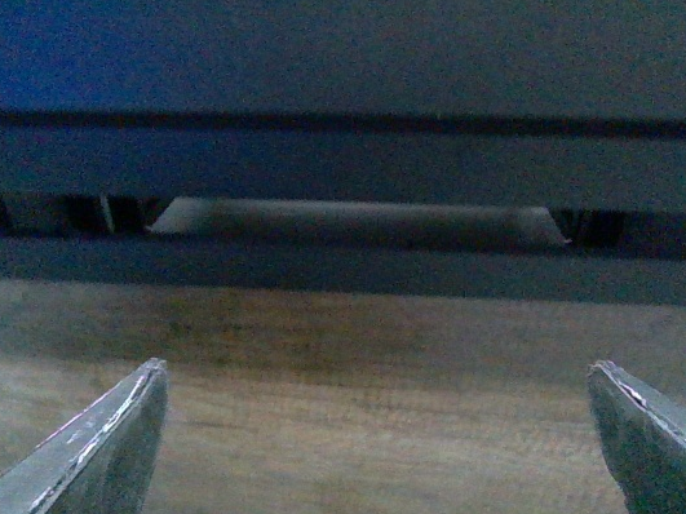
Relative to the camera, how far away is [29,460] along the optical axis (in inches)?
2.73

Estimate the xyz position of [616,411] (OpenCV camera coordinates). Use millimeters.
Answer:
(49, 28, 91)

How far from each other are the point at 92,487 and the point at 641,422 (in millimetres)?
87

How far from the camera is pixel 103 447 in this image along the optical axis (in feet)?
0.246

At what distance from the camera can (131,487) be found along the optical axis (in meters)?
0.084

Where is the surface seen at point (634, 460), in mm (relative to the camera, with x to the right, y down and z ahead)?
(50, 35, 87)

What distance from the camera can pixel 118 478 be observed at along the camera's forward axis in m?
0.080

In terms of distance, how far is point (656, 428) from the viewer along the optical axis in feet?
0.267

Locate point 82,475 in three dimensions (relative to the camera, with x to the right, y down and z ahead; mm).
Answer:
(-37, 31, 70)

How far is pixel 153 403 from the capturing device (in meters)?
0.091

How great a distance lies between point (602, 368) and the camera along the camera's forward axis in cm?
9.7

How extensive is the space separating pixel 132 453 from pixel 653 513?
0.282ft

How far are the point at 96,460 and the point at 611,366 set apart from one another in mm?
90

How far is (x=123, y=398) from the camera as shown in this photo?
0.083 m

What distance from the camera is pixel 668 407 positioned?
0.083 m
